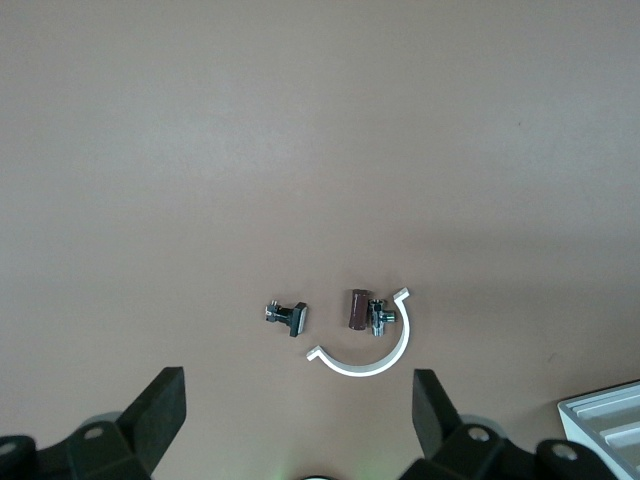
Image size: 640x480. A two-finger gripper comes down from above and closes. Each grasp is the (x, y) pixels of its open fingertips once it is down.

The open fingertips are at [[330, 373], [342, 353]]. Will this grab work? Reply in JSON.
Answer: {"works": true}

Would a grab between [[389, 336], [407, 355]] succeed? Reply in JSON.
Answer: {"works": true}

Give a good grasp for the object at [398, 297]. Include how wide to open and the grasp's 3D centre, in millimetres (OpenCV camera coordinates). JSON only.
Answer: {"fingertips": [[379, 374], [381, 351]], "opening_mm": 43, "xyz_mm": [96, 199, 649]}

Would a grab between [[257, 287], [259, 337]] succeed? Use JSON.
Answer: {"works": false, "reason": "misses"}

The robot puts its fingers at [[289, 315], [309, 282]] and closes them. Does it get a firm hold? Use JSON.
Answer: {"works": false, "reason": "finger_hits_object"}

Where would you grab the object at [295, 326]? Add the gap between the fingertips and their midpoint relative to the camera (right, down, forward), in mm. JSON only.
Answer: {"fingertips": [[286, 302], [287, 336]], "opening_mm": 59, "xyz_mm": [-60, 125, 644]}

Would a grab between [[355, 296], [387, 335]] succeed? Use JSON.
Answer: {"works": false, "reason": "finger_hits_object"}

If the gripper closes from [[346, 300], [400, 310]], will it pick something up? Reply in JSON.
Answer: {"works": false, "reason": "blocked"}

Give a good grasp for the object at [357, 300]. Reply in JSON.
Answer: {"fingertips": [[362, 333], [378, 293]]}

